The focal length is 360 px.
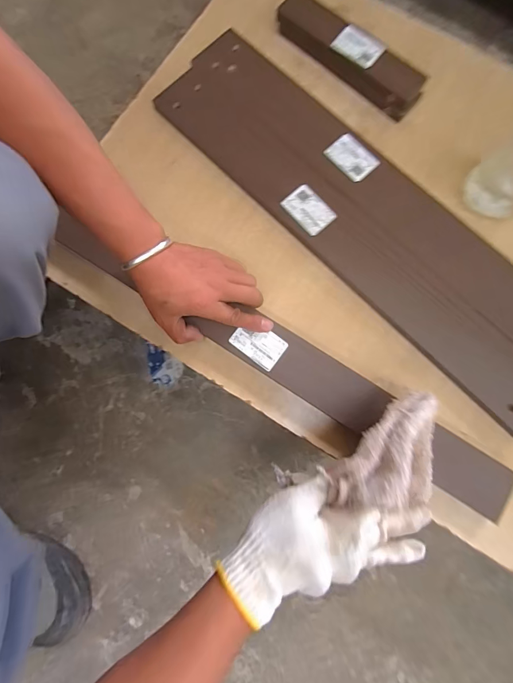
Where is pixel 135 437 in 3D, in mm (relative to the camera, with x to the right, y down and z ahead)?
(-176, 136, 542)

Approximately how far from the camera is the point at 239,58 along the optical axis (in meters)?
0.46

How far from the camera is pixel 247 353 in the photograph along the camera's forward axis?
1.384 feet

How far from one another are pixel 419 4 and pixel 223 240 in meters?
0.65

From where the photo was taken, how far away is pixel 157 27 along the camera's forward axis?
1.991 feet

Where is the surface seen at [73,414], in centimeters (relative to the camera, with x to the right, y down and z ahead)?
(-27.1, 10.3, 54.7)

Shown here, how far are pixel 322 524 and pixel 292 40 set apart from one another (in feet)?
1.96

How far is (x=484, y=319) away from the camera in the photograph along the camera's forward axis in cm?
41.3

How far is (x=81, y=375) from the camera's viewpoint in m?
0.55

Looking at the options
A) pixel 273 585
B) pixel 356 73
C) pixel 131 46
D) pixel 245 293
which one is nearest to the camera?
pixel 273 585

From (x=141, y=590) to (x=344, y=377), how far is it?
402 mm

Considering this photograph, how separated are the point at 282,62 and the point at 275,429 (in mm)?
531

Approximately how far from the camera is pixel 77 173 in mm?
304

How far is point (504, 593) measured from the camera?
1.657 feet

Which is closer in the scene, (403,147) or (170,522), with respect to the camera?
(403,147)

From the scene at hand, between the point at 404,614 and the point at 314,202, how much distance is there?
560 millimetres

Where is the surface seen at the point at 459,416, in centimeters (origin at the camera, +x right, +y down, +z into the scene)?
(24.1, 8.6, 42.5)

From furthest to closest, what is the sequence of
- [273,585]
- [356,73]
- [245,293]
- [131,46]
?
[131,46] > [356,73] > [245,293] > [273,585]

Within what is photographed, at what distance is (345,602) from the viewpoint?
512 mm

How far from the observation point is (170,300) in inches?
15.01

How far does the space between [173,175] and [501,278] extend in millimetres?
430

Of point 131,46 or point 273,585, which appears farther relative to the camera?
point 131,46

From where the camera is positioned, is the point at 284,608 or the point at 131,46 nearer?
the point at 284,608
